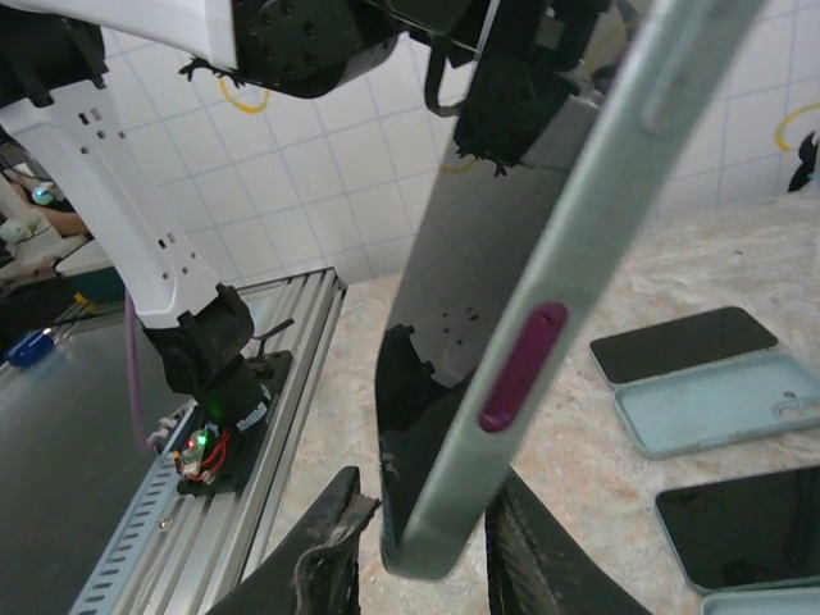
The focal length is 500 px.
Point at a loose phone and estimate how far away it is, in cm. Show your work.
Position in the image: (683, 345)
Opposite edges: (600, 364), (760, 324)
Size in the image = √((760 − 600)² + (364 − 324)²) = 165 px
Physical size ≈ 14.6 cm
Distance from the camera = focal length × physical size / size in the image = 500 × 14.6 / 165 = 44.2 cm
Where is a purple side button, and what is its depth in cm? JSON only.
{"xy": [524, 365], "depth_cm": 6.6}
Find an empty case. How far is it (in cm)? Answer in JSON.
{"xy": [718, 405], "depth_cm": 39.6}
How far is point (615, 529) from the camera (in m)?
0.34
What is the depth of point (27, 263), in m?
1.13
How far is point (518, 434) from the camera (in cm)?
7.1
